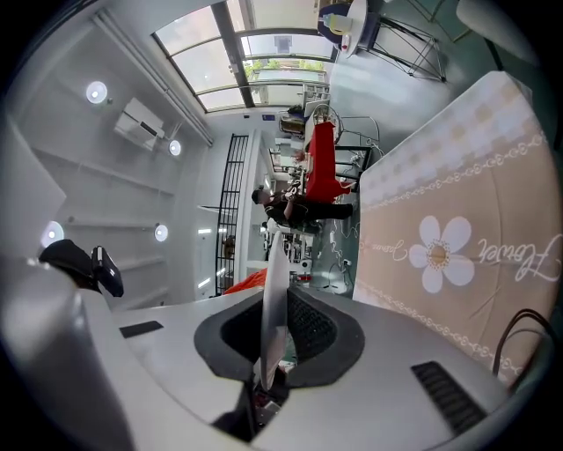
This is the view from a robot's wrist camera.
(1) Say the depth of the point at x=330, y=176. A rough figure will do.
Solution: 48 in.
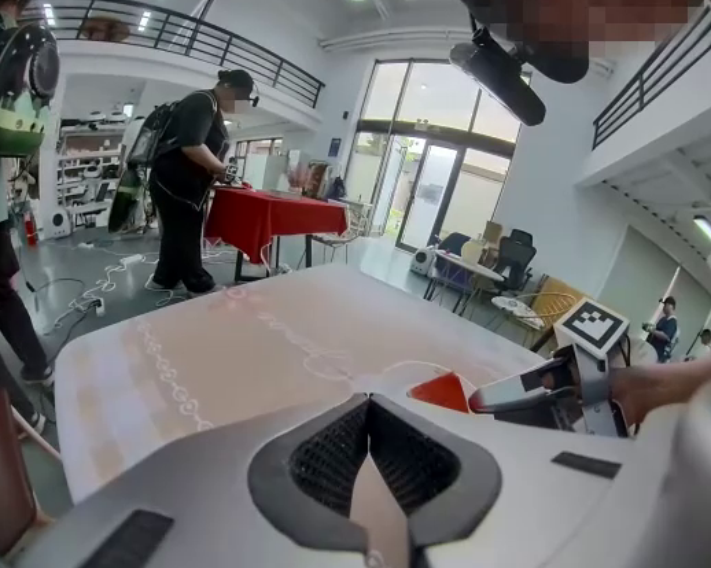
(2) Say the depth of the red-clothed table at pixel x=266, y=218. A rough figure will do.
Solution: 42 in.
